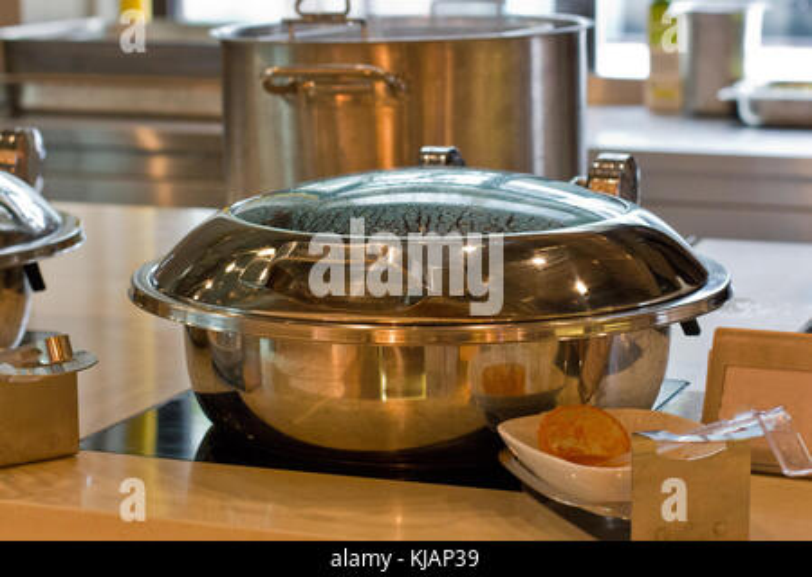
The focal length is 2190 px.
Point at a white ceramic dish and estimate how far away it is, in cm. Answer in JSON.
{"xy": [585, 475], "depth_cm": 141.9}
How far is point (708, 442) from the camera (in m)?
1.38
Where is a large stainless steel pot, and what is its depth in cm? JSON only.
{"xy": [428, 332], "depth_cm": 145.1}
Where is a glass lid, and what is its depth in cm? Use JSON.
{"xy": [426, 255], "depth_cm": 147.6}
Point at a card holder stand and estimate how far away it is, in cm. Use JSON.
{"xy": [690, 491], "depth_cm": 137.5}
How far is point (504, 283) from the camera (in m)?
1.47
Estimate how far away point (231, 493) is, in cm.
150.1
